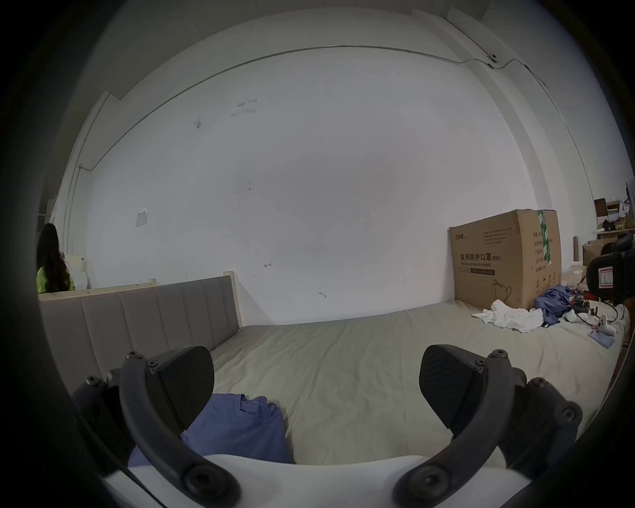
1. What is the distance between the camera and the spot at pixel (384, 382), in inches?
17.3in
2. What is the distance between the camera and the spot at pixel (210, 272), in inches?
48.3in
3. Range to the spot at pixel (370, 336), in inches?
31.2in
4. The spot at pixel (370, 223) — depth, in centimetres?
113.5cm
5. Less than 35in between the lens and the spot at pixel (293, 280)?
no
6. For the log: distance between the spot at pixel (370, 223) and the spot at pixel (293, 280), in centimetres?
60.0cm
